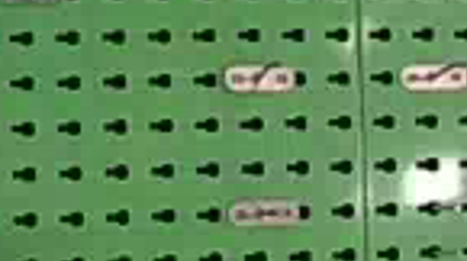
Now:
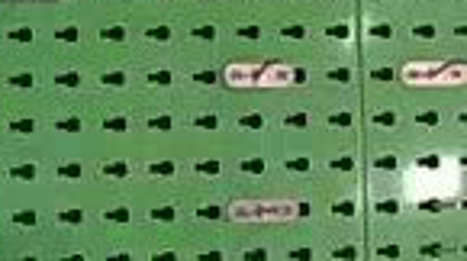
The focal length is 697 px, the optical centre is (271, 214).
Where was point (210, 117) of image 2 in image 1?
[212, 120]
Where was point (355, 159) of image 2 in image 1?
[356, 162]
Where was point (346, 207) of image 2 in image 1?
[346, 210]
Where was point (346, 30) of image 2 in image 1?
[346, 33]
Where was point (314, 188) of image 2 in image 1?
[314, 191]
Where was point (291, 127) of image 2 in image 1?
[291, 130]
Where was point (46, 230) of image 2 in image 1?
[48, 233]
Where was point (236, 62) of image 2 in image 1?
[237, 66]
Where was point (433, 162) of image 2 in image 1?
[432, 165]
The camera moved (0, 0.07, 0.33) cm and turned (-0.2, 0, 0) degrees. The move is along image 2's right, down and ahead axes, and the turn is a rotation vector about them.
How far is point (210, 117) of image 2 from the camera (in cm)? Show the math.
In image 1: (212, 120)
Lens distortion: small
With the camera's turn undone = (212, 120) rotated by (0.2, 0, 0) degrees = (212, 118)
Parallax in x = 212 - 210 = 2 px, too small to triangulate
Depth by eye ≈ 79.2 cm
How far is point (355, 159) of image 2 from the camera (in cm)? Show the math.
In image 1: (356, 162)
Lens distortion: small
With the camera's turn undone = (356, 162) rotated by (0.2, 0, 0) degrees = (356, 160)
Parallax in x = 356 - 355 = 1 px, too small to triangulate
Depth by eye ≈ 78.5 cm
